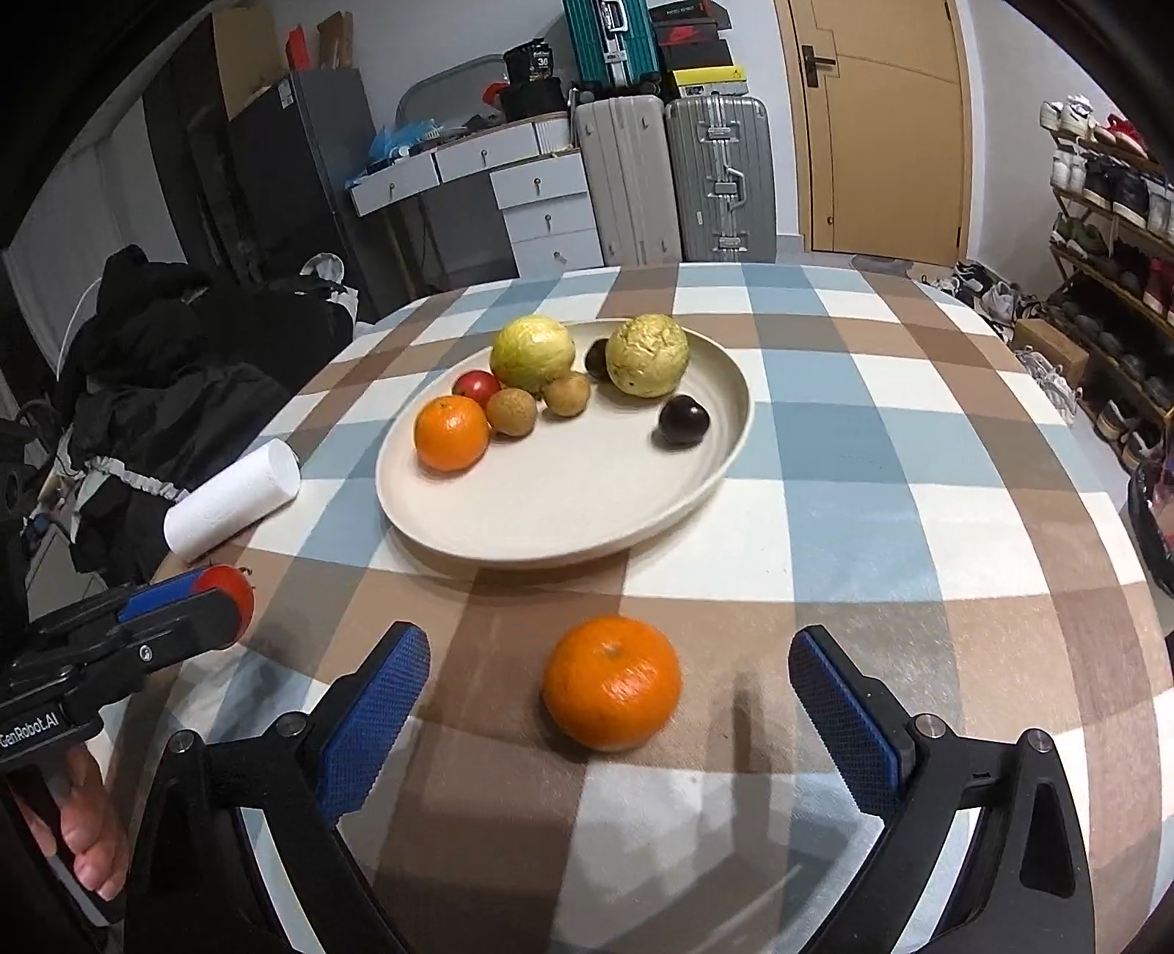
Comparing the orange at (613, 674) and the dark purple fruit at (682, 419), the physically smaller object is the dark purple fruit.
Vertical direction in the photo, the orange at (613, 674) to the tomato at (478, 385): up.
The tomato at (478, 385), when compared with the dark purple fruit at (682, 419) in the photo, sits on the left.
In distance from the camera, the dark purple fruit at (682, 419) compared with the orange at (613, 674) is farther.
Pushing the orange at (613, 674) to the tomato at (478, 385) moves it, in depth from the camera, farther
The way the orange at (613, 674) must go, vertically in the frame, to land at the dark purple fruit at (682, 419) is up.
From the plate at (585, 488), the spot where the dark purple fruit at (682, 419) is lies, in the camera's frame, 4.6 centimeters right, 3.2 centimeters up and 0.5 centimeters back.
